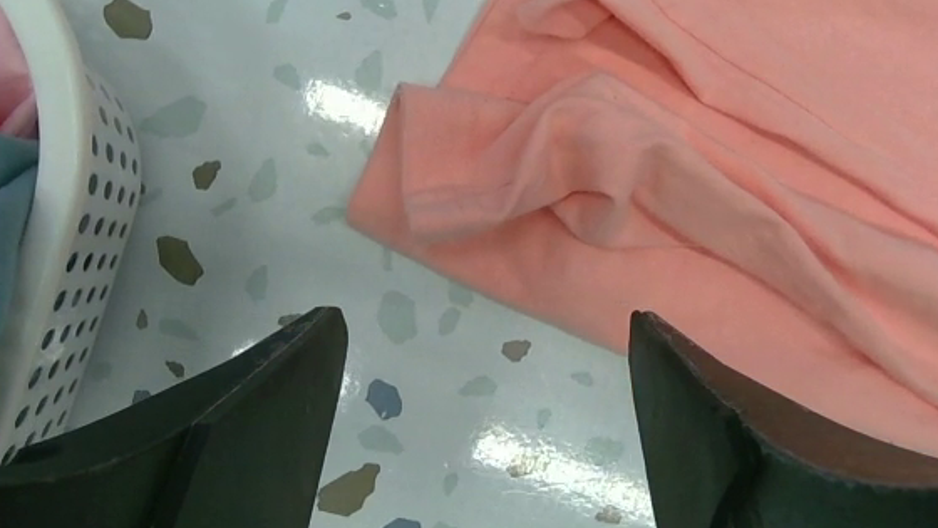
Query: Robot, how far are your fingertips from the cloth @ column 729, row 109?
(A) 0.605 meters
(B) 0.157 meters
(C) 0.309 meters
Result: B
